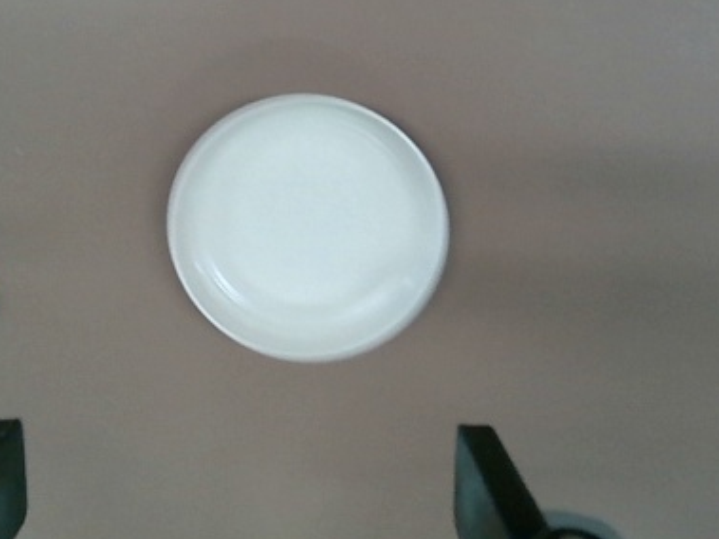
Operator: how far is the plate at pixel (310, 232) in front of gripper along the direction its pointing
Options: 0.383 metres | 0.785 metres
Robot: 0.383 metres
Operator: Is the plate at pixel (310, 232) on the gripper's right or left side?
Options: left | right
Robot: right
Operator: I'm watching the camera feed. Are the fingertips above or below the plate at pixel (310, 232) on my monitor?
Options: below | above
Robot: below
